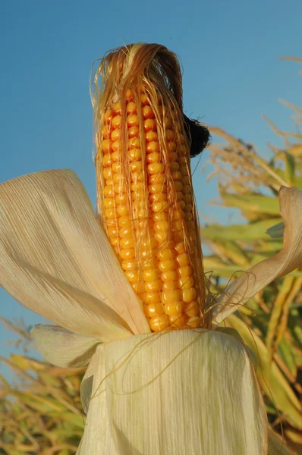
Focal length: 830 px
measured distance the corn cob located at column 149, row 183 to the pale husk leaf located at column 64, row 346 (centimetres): 10.2
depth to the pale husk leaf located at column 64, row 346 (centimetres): 43.5
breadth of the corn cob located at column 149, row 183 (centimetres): 4.6
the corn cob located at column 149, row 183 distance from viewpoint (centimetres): 39.8
